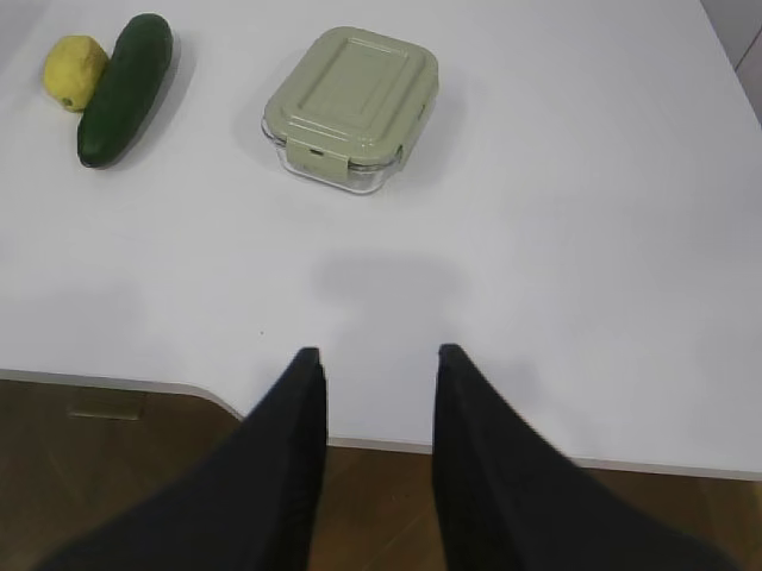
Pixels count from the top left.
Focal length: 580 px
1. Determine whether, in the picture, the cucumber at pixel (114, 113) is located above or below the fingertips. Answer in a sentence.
In the picture, the cucumber at pixel (114, 113) is above the fingertips.
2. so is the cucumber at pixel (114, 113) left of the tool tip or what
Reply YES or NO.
YES.
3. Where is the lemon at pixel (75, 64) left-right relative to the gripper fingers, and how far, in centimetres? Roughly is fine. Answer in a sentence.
To line the gripper up with the lemon at pixel (75, 64), it needs to move 22 cm left.
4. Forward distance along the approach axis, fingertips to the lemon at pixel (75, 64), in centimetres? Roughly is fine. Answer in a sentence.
Counting only the direction the gripper points, the lemon at pixel (75, 64) is ahead of the jaw tips by 37 cm.
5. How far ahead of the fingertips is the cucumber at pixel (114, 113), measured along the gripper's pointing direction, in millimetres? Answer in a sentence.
The forward offset of the cucumber at pixel (114, 113) from the gripper's fingertips along the gripper's axis is 345 mm.
